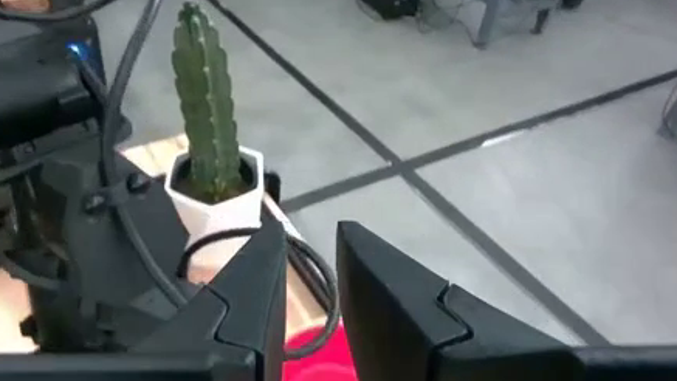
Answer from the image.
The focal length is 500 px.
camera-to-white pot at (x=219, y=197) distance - 0.66 m
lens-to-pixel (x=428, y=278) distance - 0.08 m
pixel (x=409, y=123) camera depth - 2.69 m
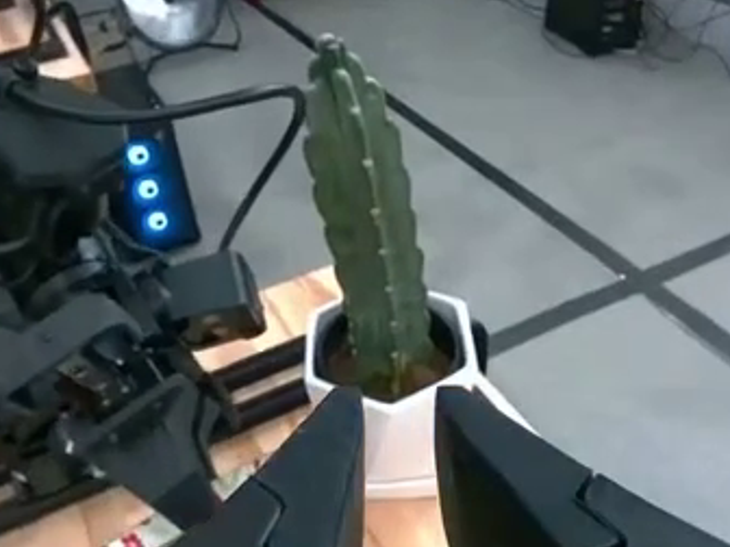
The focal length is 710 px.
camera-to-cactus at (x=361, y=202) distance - 0.46 m
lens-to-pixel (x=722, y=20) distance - 3.52 m
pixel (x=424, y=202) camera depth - 2.56 m
